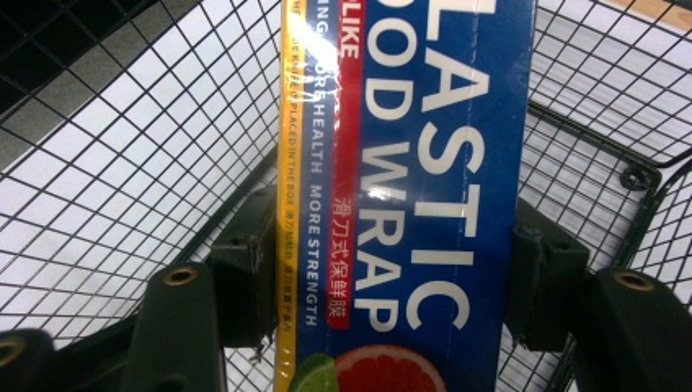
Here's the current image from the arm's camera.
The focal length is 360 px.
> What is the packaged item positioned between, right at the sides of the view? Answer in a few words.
The black gripper fingers
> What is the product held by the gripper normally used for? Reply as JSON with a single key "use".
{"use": "wrapping and covering food to keep it fresh"}
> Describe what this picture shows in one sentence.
A black gripper holds a blue, red and yellow box of plastic food wrap with citrus fruit pictured on it, above a black wire mesh basket.
> Tell which is farther away: the box at [408, 196] or pixel [544, 111].
pixel [544, 111]
> Who's closer to the camera, pixel [229, 255] or pixel [653, 190]?
pixel [229, 255]
